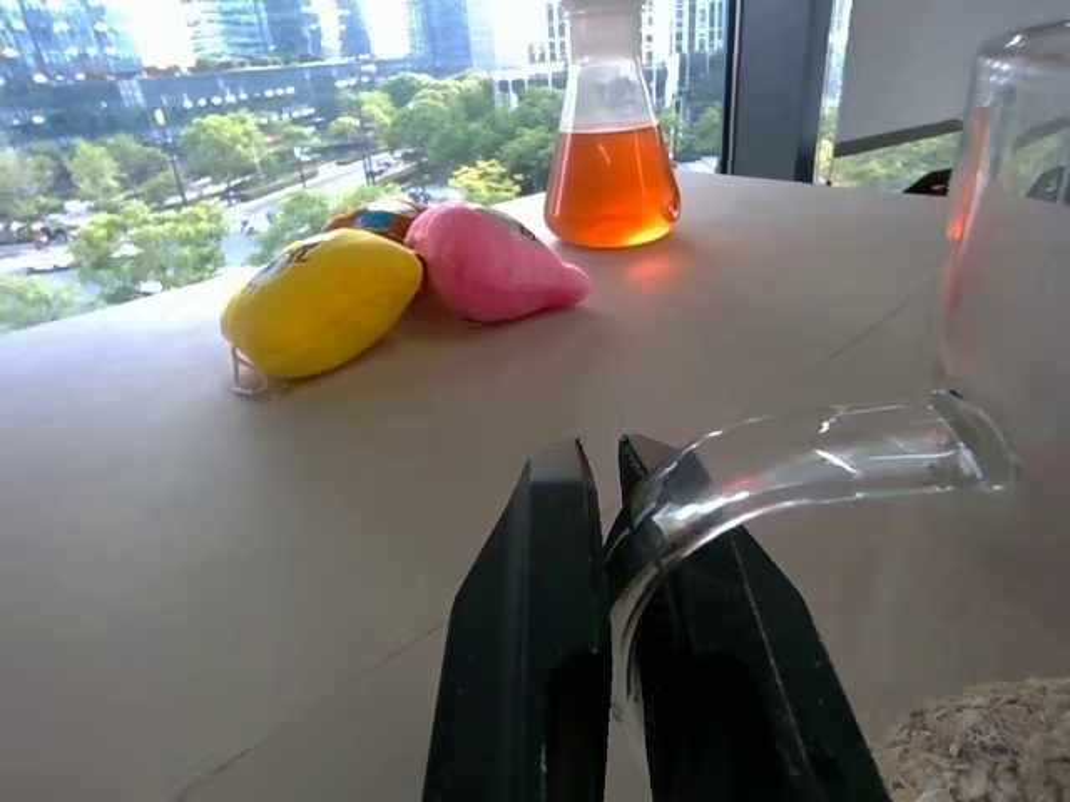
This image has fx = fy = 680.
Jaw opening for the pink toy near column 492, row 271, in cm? My estimate is 5.6 centimeters.
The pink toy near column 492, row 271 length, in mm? It comes to about 79 millimeters.
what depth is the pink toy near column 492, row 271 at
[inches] That's 13.5 inches.
